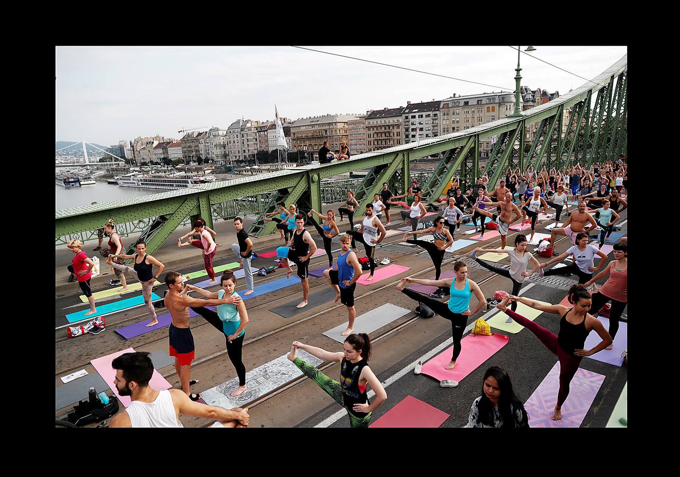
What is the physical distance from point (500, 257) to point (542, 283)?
283 cm

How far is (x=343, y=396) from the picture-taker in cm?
417

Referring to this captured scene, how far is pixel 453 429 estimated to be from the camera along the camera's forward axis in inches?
92.4

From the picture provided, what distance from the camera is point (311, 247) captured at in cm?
934

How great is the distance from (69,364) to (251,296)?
158 inches

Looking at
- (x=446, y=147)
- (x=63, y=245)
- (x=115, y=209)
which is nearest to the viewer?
(x=115, y=209)

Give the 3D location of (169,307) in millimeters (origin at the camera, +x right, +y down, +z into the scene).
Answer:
(-2407, 970, 5629)

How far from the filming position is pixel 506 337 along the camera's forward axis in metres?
7.42

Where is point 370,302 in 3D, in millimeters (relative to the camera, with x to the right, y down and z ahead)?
(720, 1521, 9414)

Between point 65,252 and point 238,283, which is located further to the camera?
point 65,252

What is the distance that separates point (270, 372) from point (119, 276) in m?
7.56

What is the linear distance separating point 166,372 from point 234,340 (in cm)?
201

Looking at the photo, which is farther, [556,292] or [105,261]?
[105,261]

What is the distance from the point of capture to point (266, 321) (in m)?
8.58

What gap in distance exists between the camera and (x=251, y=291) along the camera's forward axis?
10352 mm

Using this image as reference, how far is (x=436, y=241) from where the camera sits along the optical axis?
9938 millimetres

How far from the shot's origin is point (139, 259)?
28.2ft

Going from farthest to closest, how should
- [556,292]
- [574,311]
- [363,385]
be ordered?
[556,292] → [574,311] → [363,385]

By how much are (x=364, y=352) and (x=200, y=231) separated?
7803 mm

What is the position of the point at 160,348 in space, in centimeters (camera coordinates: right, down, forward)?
(-344, 211, 763)

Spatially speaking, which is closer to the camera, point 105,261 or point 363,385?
point 363,385

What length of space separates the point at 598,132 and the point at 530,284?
3050 cm

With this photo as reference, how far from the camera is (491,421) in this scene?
3.52 m
